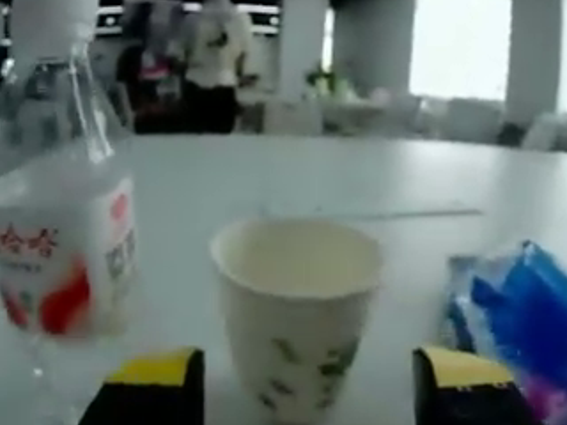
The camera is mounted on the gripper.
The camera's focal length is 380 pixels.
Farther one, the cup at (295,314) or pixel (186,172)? Pixel (186,172).
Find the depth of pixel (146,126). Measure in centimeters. 229.9 cm.
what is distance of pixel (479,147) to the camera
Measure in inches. 40.4 in.
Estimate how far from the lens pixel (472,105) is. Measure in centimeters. 229.8 cm.
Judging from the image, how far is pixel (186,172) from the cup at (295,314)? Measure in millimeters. 492 mm.
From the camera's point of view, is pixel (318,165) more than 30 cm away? Yes.
